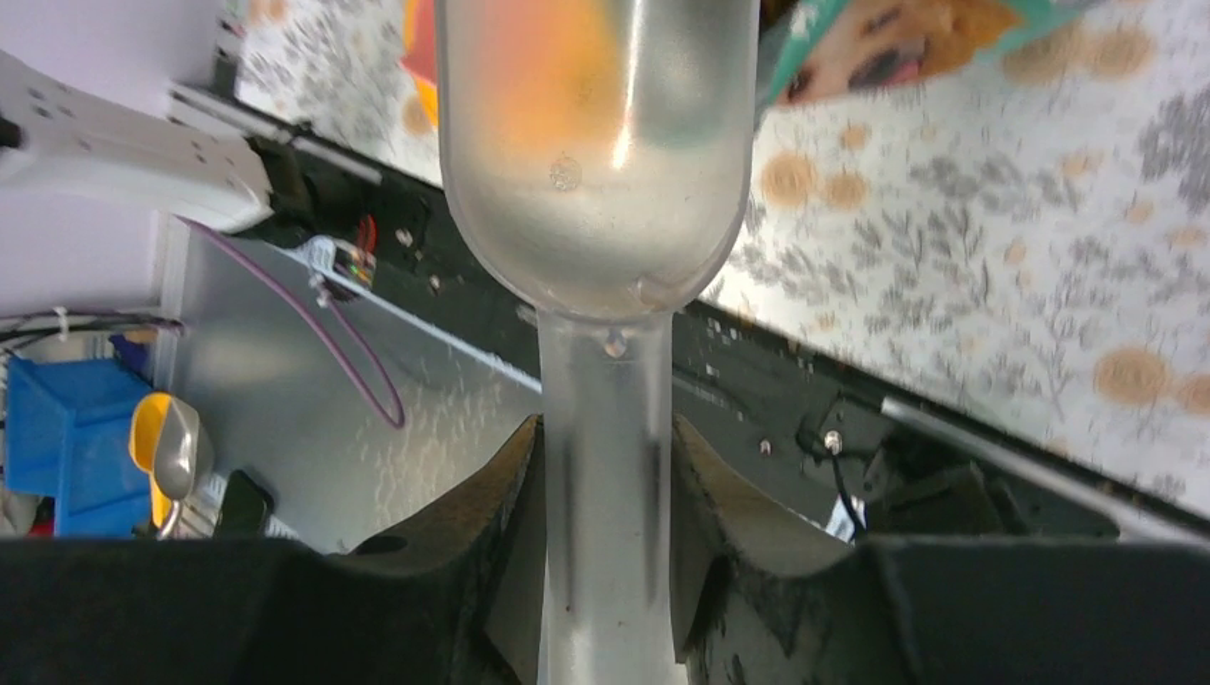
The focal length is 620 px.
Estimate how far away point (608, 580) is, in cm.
13.5
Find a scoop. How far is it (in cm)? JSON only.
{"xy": [183, 464], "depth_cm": 80.1}
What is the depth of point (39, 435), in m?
0.783
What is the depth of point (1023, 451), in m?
0.434
